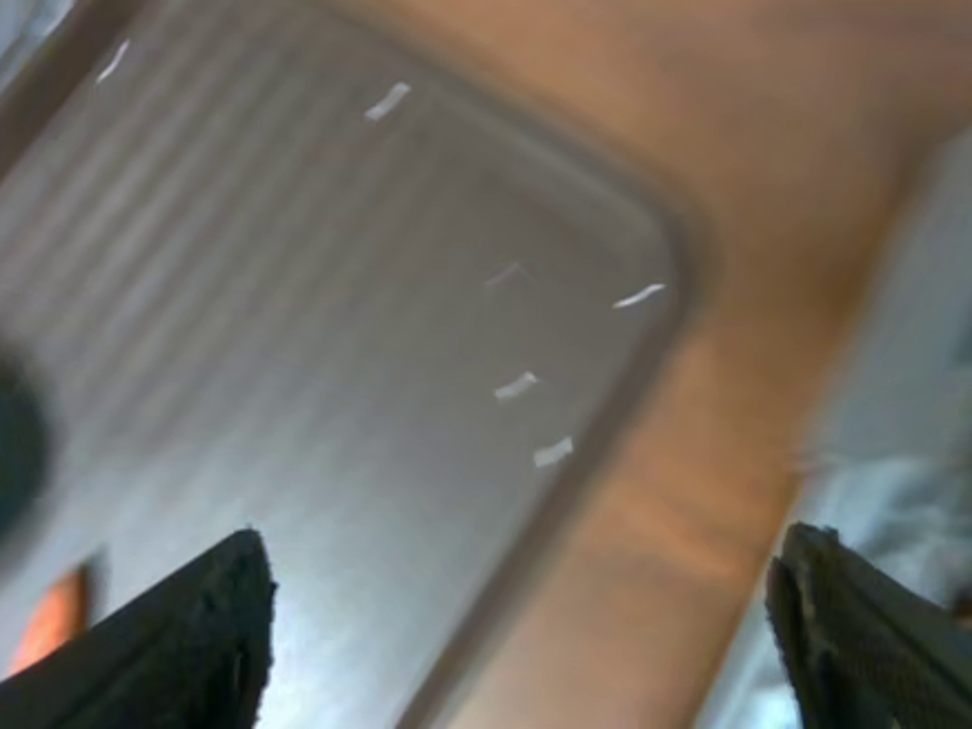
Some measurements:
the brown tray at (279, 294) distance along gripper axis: 21 centimeters
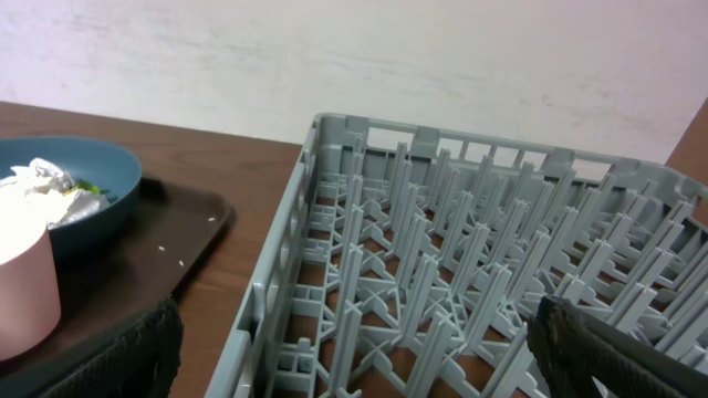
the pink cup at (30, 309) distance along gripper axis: 11 centimeters
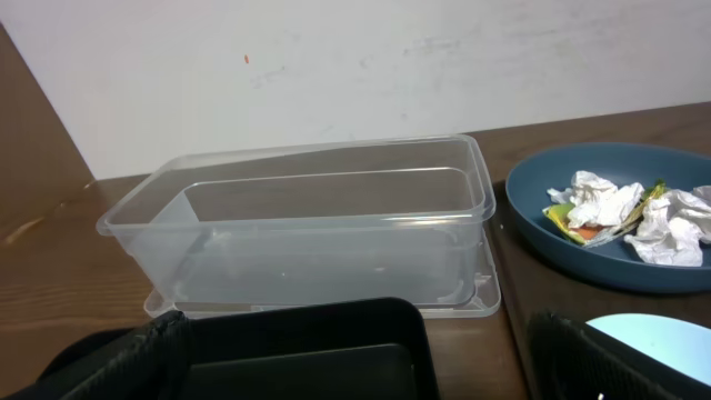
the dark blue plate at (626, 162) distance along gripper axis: 29 centimeters
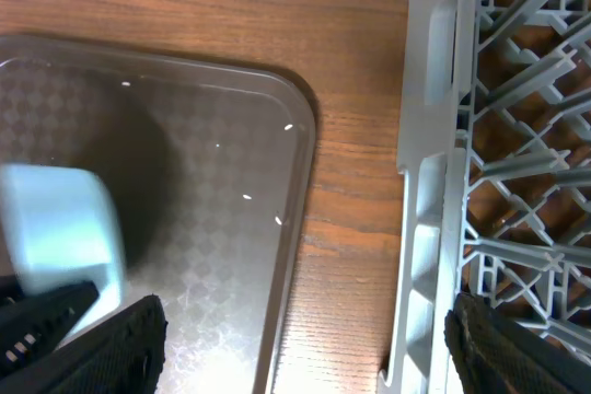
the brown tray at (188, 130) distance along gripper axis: 21 centimeters
